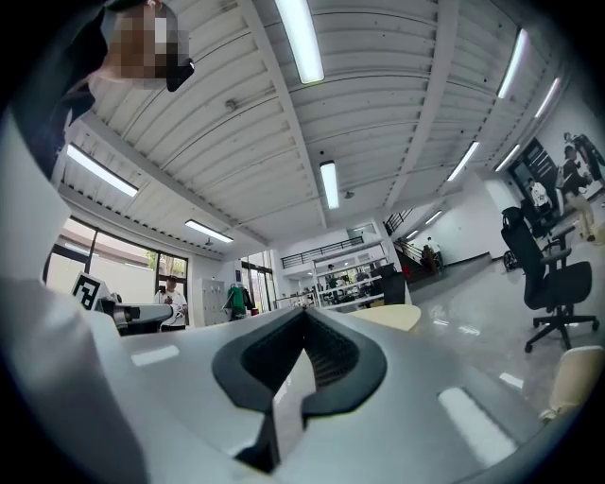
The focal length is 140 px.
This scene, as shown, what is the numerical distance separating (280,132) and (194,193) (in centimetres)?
170.5

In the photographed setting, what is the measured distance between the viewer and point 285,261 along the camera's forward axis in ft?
19.239

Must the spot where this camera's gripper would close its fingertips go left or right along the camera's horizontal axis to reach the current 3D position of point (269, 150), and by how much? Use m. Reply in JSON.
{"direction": "left", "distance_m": 0.492}

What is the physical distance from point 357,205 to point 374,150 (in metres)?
1.690

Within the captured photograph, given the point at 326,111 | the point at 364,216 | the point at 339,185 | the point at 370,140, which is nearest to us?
the point at 326,111

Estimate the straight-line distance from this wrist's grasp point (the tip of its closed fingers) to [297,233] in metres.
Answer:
4.165

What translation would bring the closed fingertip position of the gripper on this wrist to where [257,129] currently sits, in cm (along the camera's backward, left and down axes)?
(-127.1, 57.3, -132.8)

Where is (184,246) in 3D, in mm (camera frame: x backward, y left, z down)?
(-3235, 3385, 223)

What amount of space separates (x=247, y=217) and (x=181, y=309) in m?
2.166

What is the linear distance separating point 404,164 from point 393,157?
0.331 meters

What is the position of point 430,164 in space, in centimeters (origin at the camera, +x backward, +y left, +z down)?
(-239.2, -276.9, -166.8)

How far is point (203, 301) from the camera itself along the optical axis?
2.975 meters

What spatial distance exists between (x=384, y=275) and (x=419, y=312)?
1140 millimetres

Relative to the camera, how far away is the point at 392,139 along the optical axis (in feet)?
5.889

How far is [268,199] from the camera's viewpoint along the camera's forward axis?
8.715 ft

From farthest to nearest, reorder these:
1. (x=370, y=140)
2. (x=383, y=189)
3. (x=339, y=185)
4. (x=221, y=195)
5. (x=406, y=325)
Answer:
1. (x=383, y=189)
2. (x=339, y=185)
3. (x=221, y=195)
4. (x=370, y=140)
5. (x=406, y=325)

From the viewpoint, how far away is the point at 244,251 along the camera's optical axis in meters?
4.434

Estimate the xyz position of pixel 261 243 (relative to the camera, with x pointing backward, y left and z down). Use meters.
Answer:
(-4.004, 1.325, 0.151)

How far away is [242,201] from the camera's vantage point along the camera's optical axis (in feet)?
8.220

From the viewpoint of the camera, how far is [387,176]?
2.660 metres

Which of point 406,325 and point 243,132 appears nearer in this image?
point 406,325

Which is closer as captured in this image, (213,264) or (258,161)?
(258,161)

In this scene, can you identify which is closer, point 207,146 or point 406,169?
point 207,146

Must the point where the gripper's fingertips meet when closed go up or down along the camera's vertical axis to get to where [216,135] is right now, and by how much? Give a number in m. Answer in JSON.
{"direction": "up", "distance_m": 1.252}

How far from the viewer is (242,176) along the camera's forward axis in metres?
1.977

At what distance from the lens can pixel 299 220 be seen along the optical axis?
3.667 m

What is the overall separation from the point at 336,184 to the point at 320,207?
900 millimetres
